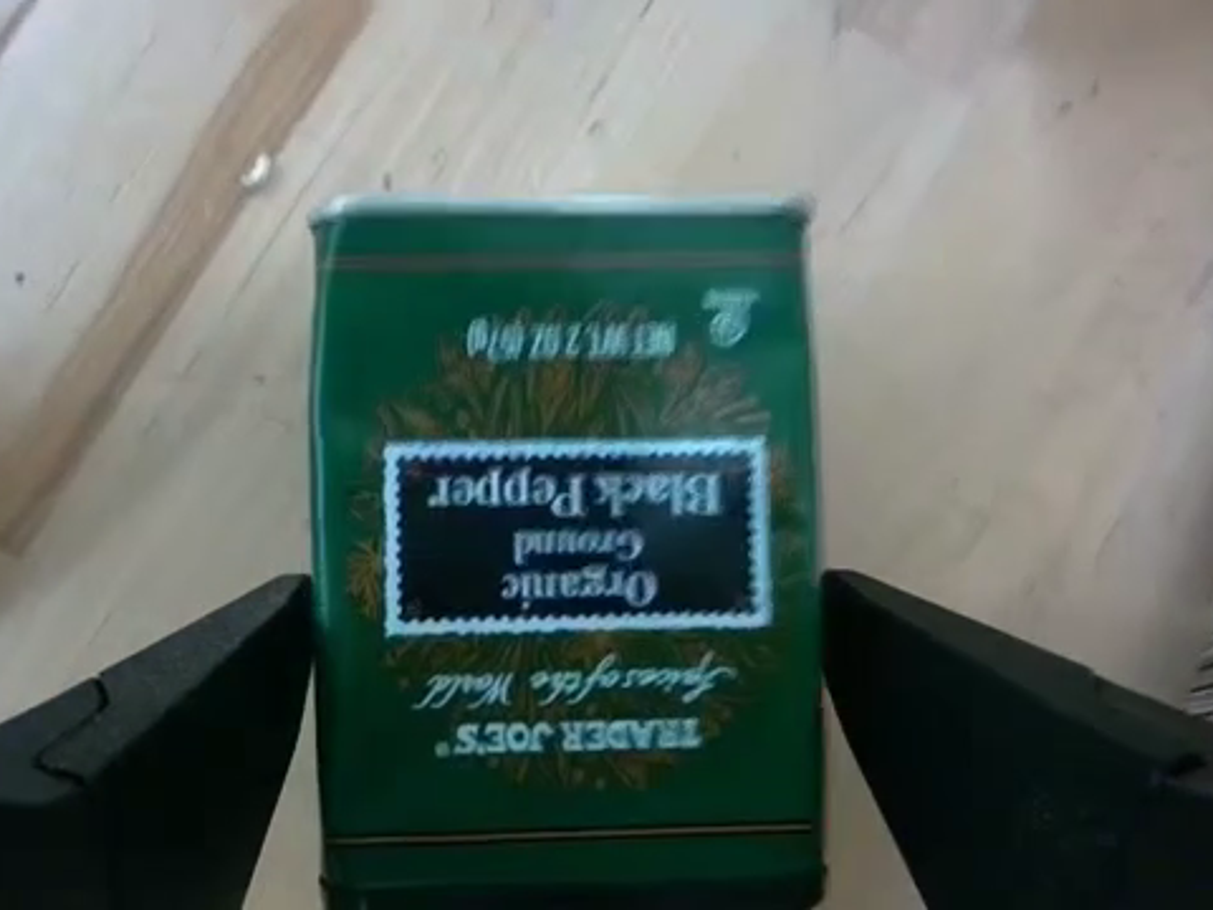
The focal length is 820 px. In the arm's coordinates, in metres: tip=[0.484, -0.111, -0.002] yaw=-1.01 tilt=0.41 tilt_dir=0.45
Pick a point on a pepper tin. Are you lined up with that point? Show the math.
Pepper tin: at (557, 433)
Spot straight below the gripper: (570, 605)
Error right in the image ≈ -0.005 m
Error up in the image ≈ 0.021 m
Image right, in the arm's axes = (cos(yaw), sin(yaw)) = (cos(-1.01), sin(-1.01)) = (0.532, -0.847)
Image up, in the arm's axes = (-sin(yaw), cos(yaw)) = (0.847, 0.532)
Move = error right · image right + error up · image up = -0.005 · (0.532, -0.847) + 0.021 · (0.847, 0.532) = (0.015, 0.015) m
New position = tip + move = (0.484, -0.111) + (0.015, 0.015) = (0.499, -0.096) m
Distance to move = √(0.015² + 0.015²) = 0.021 m
Lined up (within 0.02 m)? 0.021 ≥ 0.02, so no
